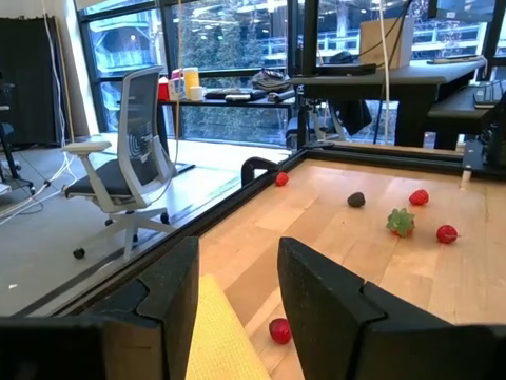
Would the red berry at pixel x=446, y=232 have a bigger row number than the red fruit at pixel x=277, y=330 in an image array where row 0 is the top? No.
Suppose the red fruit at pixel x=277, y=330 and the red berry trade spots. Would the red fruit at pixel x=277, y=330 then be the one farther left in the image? No.
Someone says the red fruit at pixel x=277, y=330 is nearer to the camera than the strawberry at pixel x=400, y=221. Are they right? Yes.
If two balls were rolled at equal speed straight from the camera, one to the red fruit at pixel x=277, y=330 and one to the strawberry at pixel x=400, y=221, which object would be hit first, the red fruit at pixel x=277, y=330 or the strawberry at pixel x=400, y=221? The red fruit.
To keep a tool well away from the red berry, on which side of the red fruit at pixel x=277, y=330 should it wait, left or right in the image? Left.
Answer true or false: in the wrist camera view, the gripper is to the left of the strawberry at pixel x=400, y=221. True.
